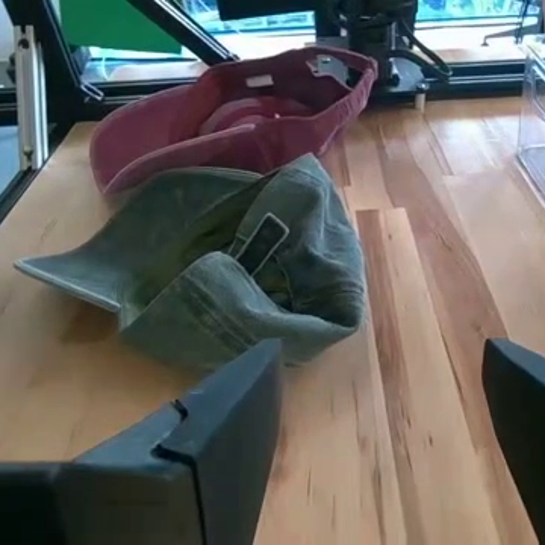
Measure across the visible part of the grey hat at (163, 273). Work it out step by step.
Real span ≈ 19.1 cm
Endpoints: (56, 286), (361, 252)
Span in the image = √((361 - 56)² + (286 - 252)²) = 307 px
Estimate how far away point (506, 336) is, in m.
0.321
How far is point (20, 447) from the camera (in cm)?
27.1
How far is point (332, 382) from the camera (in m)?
0.299
